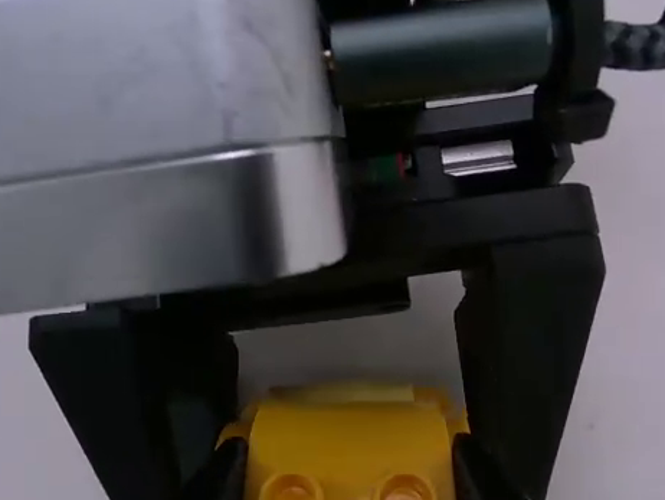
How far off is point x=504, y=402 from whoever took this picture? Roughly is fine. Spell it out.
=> ten centimetres
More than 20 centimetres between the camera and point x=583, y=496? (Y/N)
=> N
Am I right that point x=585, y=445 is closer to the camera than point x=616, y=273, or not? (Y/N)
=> Y
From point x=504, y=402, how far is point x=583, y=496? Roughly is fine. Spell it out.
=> six centimetres
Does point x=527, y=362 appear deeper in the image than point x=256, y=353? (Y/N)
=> N
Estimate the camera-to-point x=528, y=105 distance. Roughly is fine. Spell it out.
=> ten centimetres
